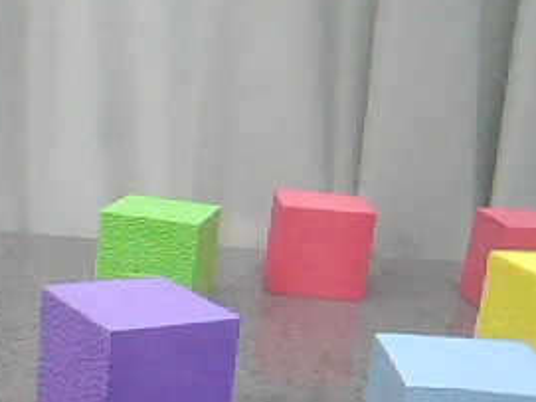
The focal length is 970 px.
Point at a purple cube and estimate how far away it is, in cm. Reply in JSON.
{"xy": [135, 351], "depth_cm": 36.1}
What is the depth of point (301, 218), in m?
0.628
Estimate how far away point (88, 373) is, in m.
0.369
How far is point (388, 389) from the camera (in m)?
0.347
